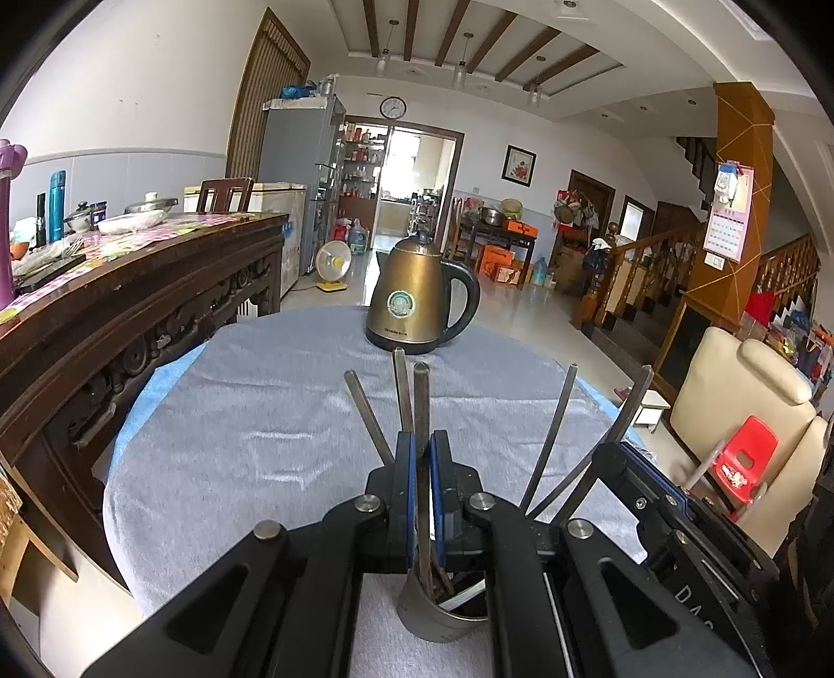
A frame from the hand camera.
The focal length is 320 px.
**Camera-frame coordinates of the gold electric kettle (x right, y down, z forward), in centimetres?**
(-0.7, -12.1, 58.7)

